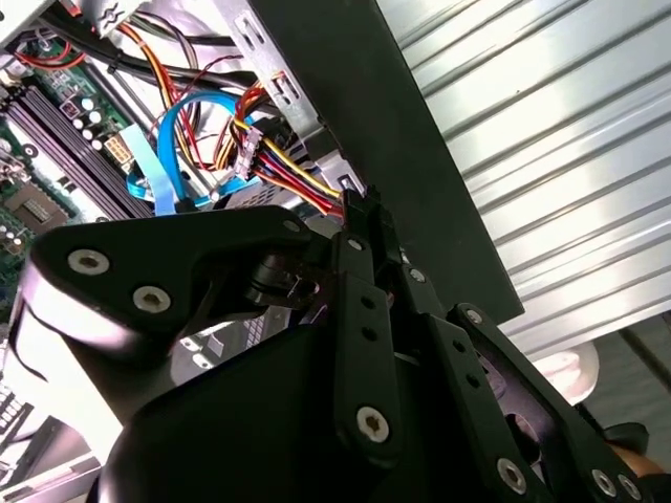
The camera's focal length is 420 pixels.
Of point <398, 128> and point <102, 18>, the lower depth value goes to point <398, 128>.
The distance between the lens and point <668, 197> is 36.6 cm.
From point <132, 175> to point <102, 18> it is 10.4 cm.
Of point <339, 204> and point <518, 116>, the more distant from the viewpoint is point <518, 116>.
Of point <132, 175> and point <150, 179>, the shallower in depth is point <150, 179>.
